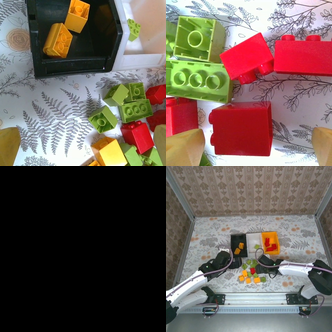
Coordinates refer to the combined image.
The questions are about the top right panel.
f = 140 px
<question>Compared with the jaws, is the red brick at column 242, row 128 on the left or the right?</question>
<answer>Left.</answer>
